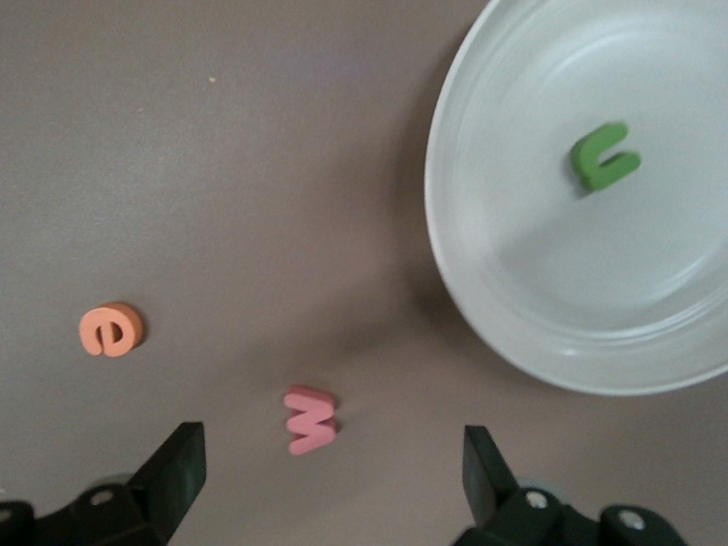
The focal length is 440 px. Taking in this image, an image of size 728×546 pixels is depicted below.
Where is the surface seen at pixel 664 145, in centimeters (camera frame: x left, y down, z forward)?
(-13.4, -5.8, 19.6)

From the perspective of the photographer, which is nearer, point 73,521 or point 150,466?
point 73,521

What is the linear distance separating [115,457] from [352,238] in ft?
0.564

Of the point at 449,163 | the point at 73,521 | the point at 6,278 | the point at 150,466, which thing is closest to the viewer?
the point at 73,521

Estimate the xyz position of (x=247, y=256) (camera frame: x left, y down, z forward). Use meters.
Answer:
(0.056, -0.009, 0.206)

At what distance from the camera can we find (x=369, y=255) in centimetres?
20.8

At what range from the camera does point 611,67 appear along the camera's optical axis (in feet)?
0.612

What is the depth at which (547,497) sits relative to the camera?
0.103 m

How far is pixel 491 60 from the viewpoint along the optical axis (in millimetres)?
177

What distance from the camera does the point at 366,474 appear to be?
24.0 cm

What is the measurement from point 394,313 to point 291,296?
0.165 ft

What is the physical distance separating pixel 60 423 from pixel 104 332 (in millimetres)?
63

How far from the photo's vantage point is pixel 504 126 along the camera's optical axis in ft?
0.624

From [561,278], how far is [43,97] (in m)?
0.244

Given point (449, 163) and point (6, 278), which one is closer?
point (449, 163)

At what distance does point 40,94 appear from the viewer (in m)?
0.184

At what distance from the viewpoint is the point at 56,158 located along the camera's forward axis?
19.1cm

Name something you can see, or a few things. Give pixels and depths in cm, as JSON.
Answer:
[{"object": "beige plate", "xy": [637, 330], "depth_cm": 21.6}]
